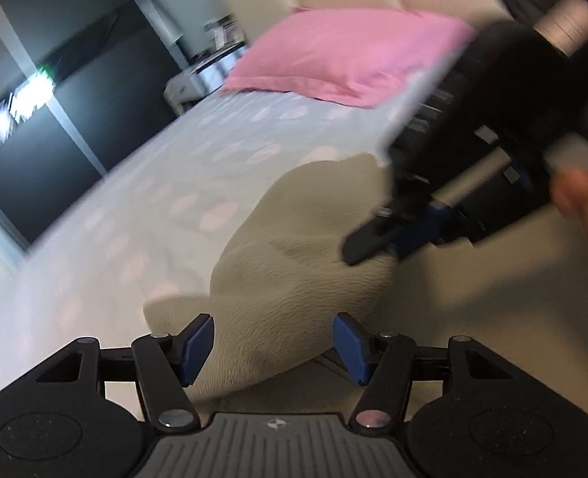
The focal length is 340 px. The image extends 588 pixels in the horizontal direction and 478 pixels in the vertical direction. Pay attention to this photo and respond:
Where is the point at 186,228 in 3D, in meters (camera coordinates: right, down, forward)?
(-0.195, -0.020, 0.588)

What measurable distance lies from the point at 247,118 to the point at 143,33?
171.2cm

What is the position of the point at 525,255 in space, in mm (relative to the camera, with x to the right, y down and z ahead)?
(208, 14, 248)

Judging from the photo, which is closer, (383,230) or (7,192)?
(383,230)

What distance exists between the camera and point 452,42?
68.6 centimetres

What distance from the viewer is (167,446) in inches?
1.95

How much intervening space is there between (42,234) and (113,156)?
74.6 centimetres

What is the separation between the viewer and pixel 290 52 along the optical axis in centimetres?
84.3

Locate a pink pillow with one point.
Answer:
(341, 57)

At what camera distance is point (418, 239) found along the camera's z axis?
18.3 centimetres

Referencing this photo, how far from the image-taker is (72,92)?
169.0cm

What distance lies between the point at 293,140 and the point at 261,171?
100mm

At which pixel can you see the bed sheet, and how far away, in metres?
[166, 191], 0.771 metres

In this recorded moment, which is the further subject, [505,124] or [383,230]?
[383,230]

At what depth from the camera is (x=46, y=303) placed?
0.67 meters

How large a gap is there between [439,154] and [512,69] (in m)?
0.05

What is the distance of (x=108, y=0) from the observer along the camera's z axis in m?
1.59

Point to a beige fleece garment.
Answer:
(296, 273)

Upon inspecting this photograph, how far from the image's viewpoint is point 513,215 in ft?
0.53
